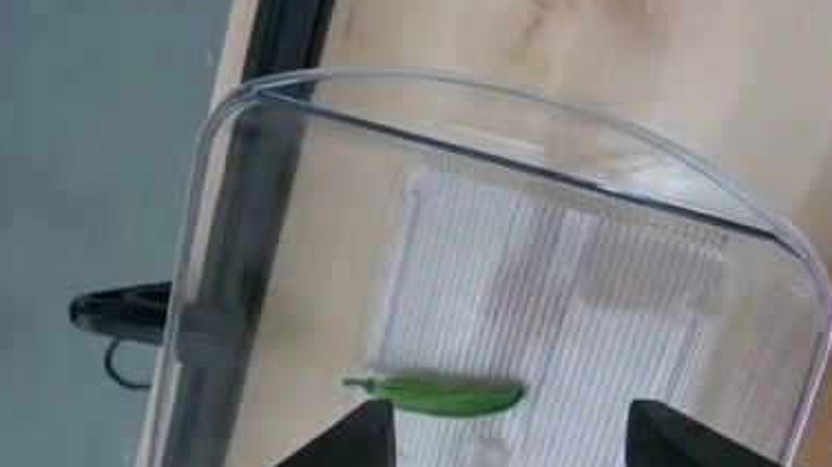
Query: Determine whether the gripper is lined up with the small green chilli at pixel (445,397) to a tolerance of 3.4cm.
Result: No
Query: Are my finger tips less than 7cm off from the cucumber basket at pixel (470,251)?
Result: No
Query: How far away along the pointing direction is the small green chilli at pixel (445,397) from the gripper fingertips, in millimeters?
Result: 153
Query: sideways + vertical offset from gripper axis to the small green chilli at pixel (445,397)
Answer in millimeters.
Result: left 10, then down 70
